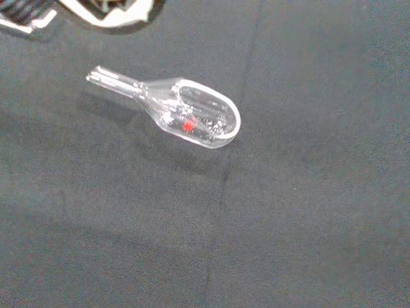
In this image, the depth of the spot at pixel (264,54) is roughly 32.8 centimetres.
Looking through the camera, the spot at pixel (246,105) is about 29.2 centimetres away.
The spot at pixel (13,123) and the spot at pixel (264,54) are 19.9 centimetres apart.
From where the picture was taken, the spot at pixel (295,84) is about 31.4 centimetres away.
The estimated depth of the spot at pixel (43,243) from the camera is 21.1 centimetres.
